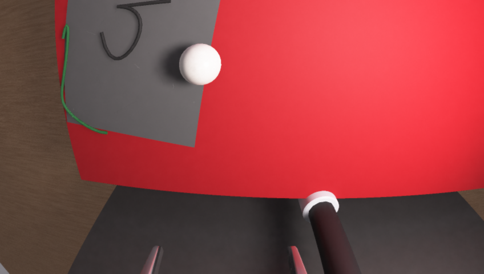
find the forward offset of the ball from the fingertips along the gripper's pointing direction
27.8cm.
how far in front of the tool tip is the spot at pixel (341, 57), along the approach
34.9cm.
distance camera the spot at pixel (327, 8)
36.1cm.
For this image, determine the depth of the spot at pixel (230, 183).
51.9cm.
